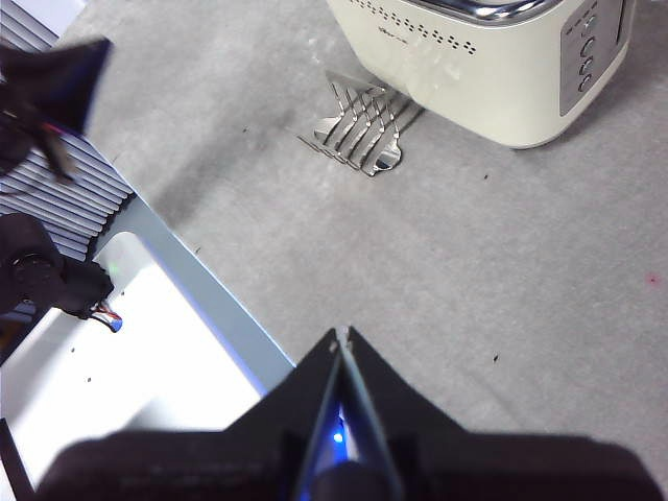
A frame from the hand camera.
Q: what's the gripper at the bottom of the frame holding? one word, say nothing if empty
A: nothing
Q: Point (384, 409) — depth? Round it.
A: ~9 cm
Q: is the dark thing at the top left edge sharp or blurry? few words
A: blurry
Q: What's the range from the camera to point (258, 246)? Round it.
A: ~52 cm
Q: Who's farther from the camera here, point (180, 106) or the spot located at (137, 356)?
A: Point (180, 106)
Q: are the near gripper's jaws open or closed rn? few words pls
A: closed, tips together
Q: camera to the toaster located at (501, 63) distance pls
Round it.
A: ~31 cm
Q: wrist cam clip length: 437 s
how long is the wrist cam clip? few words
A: 437 s
